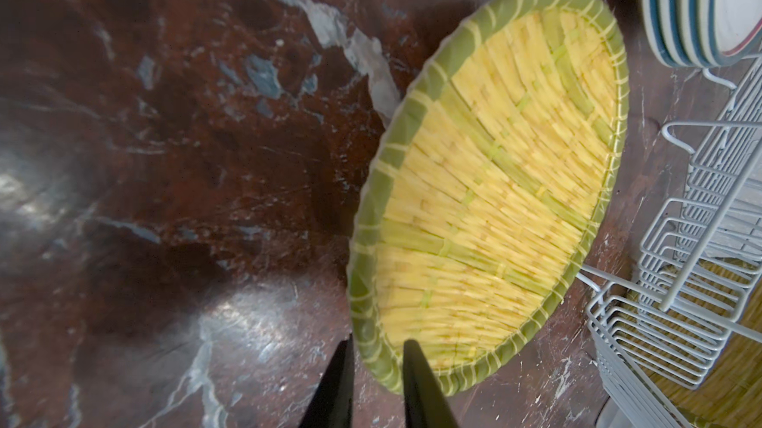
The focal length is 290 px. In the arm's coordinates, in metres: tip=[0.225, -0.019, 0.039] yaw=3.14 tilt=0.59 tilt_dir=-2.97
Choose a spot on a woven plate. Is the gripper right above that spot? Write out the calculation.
Woven plate: pixel (487, 191)
Spot straight below the gripper: (371, 343)
Gap right in the image ~ 0.073 m
Gap up in the image ~ 0.032 m
Image right, in the arm's axes = (cos(yaw), sin(yaw)) = (cos(3.14), sin(3.14)) = (-1.000, 0.002)
Image up, in the arm's axes = (-sin(yaw), cos(yaw)) = (-0.002, -1.000)
Move = gap right * image right + gap up * image up = 0.073 * (-1.000, 0.002) + 0.032 * (-0.002, -1.000) = (-0.073, -0.032) m
Goal = tip + move = (0.225, -0.019) + (-0.073, -0.032) = (0.152, -0.051) m
Distance to move = sqrt((-0.073)**2 + (-0.032)**2) = 0.080 m
Lined up (within 0.02 m)? 0.080 >= 0.02, so no
